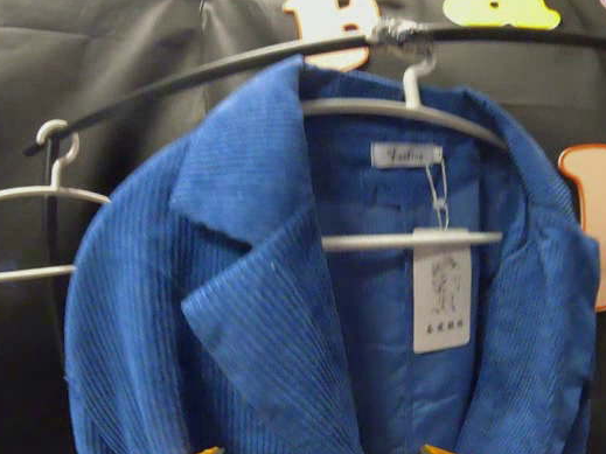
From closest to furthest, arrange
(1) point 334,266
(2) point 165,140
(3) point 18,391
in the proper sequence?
(1) point 334,266 < (3) point 18,391 < (2) point 165,140

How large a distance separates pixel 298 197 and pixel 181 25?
38.88 inches

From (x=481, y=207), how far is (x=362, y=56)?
574mm

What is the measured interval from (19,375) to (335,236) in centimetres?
49.9

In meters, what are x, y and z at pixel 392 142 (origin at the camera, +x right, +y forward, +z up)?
(0.052, 0.213, 0.058)

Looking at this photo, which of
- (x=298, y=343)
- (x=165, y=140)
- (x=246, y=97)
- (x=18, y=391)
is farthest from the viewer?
(x=165, y=140)

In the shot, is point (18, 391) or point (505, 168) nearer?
point (505, 168)

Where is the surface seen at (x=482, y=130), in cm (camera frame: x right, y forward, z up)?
(11.8, 22.4, 7.8)

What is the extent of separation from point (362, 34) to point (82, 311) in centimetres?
26.8

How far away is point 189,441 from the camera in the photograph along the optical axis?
4.96 inches

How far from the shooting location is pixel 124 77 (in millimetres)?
660

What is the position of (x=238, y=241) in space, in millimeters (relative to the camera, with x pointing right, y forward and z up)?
(-24, 140, -6)

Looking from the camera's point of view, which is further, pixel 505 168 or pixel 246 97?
pixel 505 168

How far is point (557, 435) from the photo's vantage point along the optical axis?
147mm

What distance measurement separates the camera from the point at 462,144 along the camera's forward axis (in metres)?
0.229

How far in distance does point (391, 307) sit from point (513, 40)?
0.245 meters

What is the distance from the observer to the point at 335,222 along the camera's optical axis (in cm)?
20.3

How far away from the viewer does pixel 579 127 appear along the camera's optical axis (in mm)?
474

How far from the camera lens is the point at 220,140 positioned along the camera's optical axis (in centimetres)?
15.1

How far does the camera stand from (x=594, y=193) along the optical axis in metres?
0.441

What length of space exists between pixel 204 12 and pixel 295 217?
1.124m

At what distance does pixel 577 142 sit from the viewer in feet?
1.559

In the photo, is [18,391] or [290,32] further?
[290,32]
